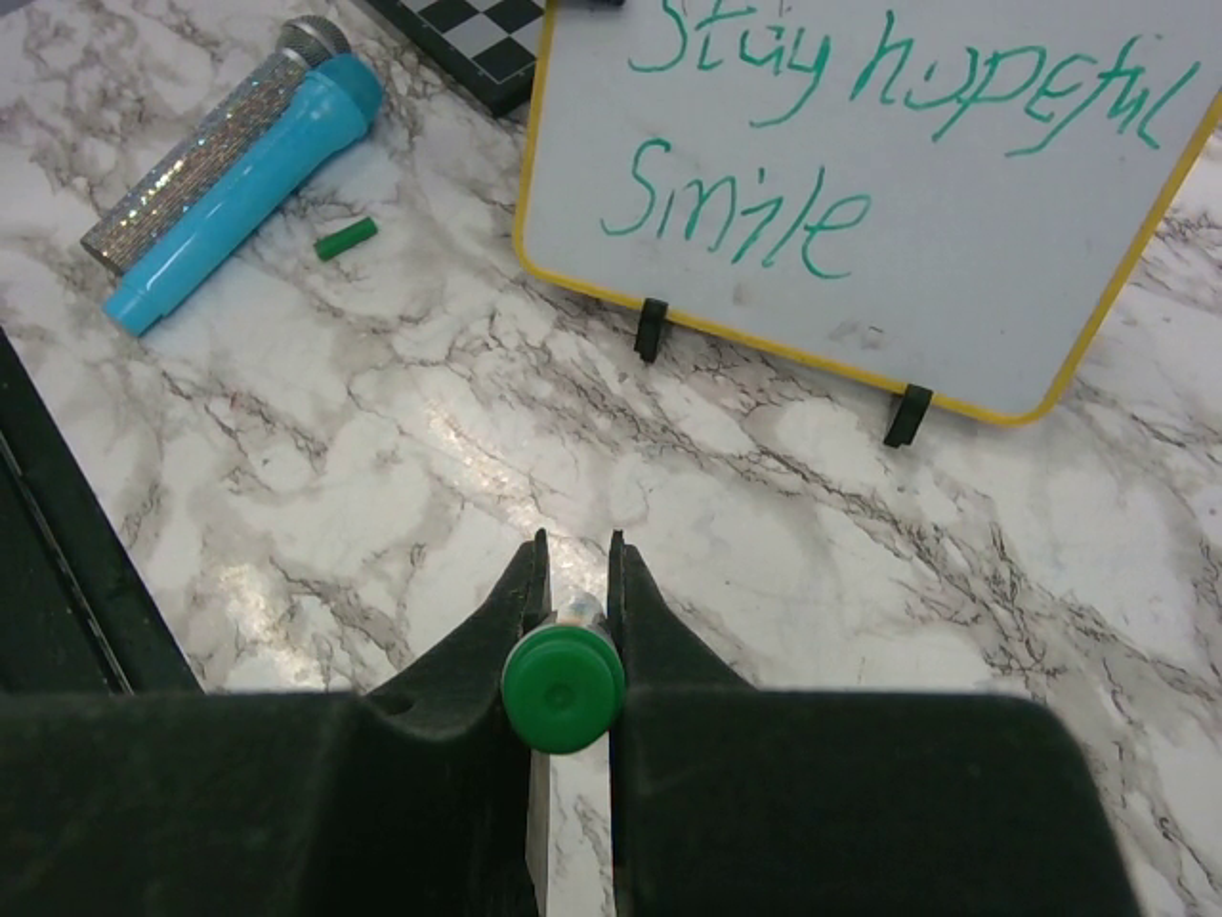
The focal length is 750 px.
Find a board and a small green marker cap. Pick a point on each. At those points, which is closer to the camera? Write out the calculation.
Board: pixel (898, 195), depth: about 36.4 cm
Small green marker cap: pixel (562, 682), depth: about 7.2 cm
Depths: 7.2 < 36.4
Closer: small green marker cap
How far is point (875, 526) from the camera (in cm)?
38.9
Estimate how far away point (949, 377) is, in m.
0.384
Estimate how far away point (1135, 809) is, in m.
0.327
